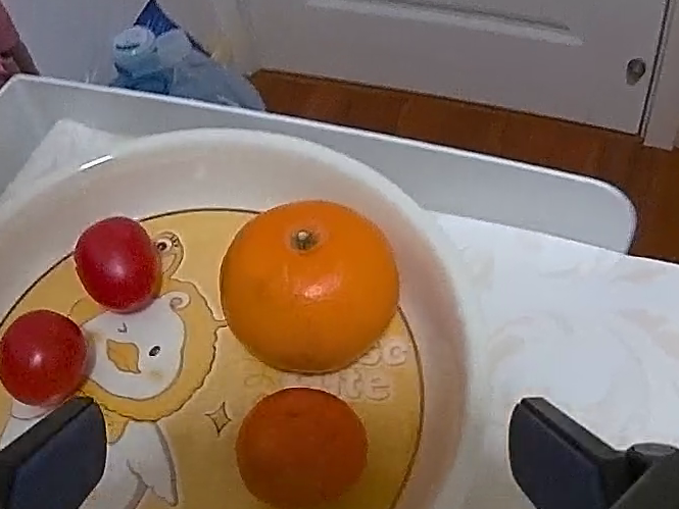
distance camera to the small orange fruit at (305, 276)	9 inches
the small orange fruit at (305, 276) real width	2 inches
